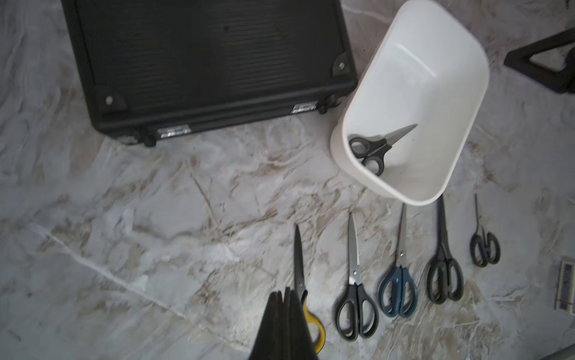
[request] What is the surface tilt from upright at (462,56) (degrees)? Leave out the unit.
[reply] 5
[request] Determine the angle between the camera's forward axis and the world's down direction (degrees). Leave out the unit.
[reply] 13
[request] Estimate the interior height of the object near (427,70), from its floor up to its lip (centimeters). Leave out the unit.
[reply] 6.6
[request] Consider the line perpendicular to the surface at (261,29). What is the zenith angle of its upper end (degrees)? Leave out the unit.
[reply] 3
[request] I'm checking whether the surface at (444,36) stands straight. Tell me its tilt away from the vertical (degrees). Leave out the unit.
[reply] 5
